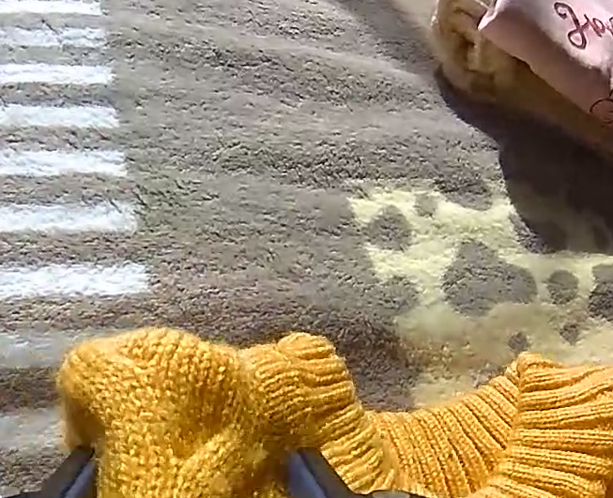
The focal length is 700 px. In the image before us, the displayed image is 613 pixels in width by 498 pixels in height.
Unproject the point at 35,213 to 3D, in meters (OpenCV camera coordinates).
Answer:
(-0.083, -0.012, 0.203)

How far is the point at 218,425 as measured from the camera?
0.144m

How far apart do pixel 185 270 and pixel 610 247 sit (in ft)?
0.668

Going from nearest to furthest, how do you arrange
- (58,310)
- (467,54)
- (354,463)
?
(354,463)
(58,310)
(467,54)

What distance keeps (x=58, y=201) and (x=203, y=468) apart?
11.0 cm

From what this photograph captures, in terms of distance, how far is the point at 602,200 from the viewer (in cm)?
32.6

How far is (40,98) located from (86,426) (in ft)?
0.464

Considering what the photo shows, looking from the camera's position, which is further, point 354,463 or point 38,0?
point 38,0

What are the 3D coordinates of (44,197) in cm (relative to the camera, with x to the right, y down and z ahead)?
(-8.1, -1.7, 20.8)

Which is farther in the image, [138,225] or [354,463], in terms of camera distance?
[138,225]

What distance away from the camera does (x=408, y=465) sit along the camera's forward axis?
0.588ft

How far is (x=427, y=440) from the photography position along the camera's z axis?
18.5 cm

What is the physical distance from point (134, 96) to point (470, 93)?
0.167 metres

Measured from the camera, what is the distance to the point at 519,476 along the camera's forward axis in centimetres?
18.0

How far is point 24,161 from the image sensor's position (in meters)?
0.214

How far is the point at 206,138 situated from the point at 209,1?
0.092 metres

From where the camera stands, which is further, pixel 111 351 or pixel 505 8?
pixel 505 8

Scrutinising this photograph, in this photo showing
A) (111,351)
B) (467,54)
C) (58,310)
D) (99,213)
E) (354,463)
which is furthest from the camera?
(467,54)

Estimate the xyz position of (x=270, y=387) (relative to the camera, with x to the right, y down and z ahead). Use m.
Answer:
(-0.008, 0.031, 0.156)

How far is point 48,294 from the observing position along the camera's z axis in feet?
0.621

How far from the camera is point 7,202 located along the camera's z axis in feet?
0.662

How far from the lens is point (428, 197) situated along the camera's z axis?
0.276m

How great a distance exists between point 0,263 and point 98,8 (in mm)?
136
